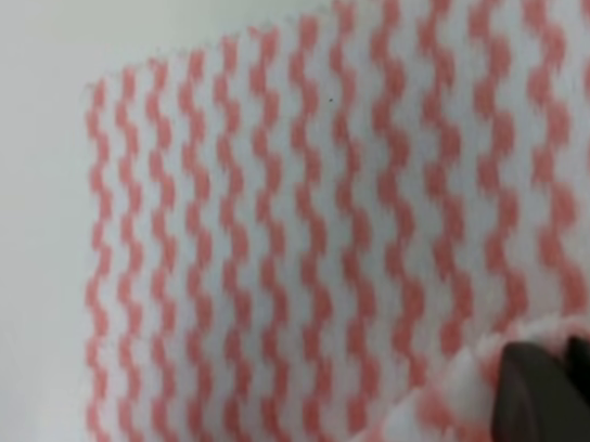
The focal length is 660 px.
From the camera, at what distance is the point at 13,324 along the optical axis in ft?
0.84

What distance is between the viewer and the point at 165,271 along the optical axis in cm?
21.1

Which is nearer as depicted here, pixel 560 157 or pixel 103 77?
pixel 560 157

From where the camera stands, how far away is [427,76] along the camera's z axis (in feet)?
0.60

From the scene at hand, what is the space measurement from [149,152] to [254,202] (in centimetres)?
4.6

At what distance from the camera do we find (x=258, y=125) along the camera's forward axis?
0.20m

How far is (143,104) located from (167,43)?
22 mm

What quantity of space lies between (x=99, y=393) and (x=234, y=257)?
0.221 ft

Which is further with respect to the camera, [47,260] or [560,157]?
[47,260]

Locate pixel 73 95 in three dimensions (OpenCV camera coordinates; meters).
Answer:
(-0.082, -0.046, 0.248)

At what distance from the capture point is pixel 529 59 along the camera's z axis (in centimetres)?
17.0

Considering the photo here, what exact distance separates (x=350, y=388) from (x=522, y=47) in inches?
3.91

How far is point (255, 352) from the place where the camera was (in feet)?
0.63

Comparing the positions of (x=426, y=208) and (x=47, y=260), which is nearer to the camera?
(x=426, y=208)

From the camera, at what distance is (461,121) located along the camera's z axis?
176mm

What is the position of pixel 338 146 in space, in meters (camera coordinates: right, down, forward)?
(0.013, -0.021, 0.192)

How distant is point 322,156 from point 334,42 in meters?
0.03

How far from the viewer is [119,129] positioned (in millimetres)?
231

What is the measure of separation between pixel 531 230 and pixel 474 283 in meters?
0.02

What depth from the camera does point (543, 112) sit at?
0.547ft

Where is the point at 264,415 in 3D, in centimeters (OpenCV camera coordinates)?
(-0.9, 5.6, 18.9)
